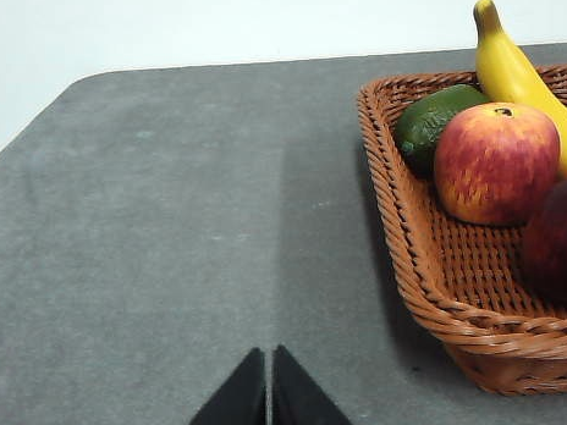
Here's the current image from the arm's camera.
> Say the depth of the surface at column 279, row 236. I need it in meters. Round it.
Roughly 0.37 meters.
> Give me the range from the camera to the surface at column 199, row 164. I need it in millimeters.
Roughly 469 millimeters.
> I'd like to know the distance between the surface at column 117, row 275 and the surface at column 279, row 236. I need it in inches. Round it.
Roughly 4 inches.
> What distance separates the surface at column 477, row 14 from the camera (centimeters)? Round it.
Roughly 39 centimeters.
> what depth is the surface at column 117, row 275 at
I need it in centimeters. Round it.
Roughly 34 centimeters.
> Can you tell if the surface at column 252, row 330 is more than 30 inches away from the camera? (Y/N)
N.
